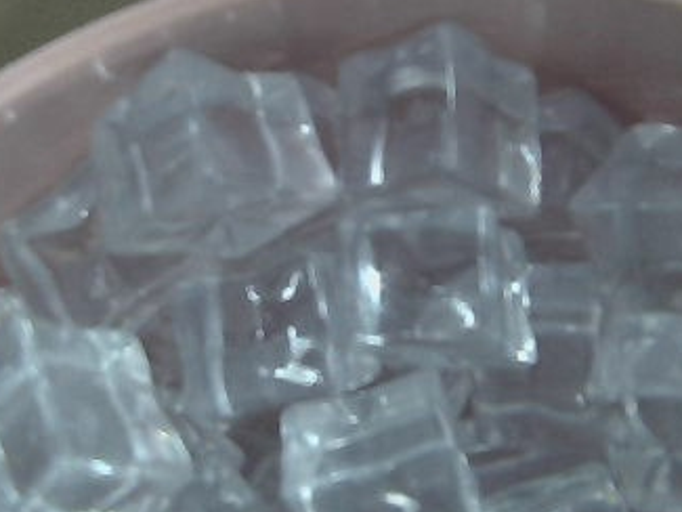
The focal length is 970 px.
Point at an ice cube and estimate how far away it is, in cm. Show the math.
Position in the image: (437, 112)
Opposite edges: (343, 119), (536, 119)
Span in the image = 536 - 343 = 193 px
Actual span ≈ 2.7 cm
Depth = focal length × actual span / span in the image = 970 × 2.7 / 193 = 13.6 cm
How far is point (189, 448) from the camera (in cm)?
13.9
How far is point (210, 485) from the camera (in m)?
0.14
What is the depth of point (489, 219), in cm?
13.4
